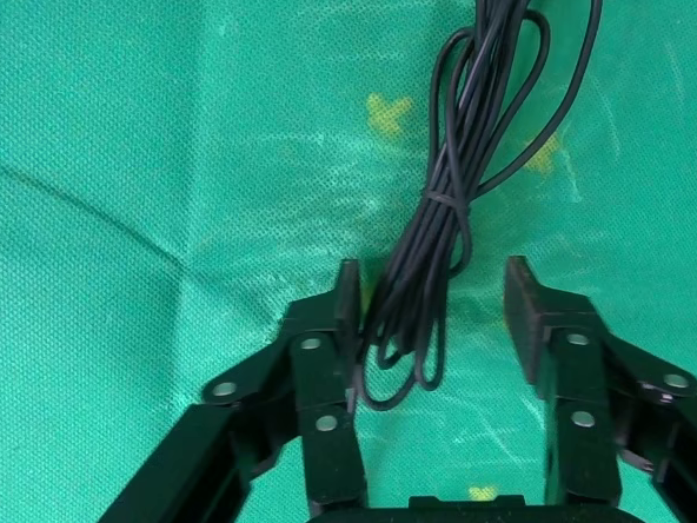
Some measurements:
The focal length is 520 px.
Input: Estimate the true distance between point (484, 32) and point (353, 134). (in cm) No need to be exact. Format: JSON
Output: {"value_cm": 5}
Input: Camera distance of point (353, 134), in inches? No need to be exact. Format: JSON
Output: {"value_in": 7}
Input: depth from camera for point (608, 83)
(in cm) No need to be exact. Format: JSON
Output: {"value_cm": 17}
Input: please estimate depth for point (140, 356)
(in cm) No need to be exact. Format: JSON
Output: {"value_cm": 18}
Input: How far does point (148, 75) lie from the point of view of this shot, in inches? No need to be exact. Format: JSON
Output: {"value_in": 6}
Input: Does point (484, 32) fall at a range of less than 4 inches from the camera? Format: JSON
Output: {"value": false}
